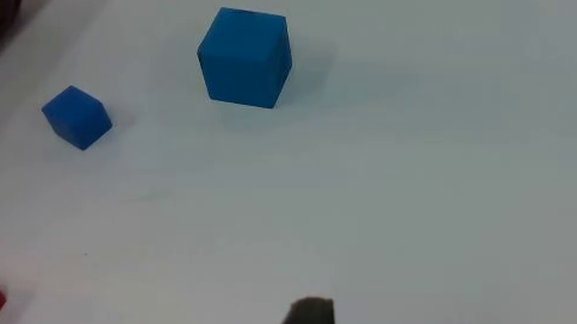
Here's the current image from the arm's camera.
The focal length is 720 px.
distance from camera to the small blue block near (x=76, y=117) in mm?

496 mm

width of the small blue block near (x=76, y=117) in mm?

37 mm

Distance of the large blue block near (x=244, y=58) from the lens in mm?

496 mm

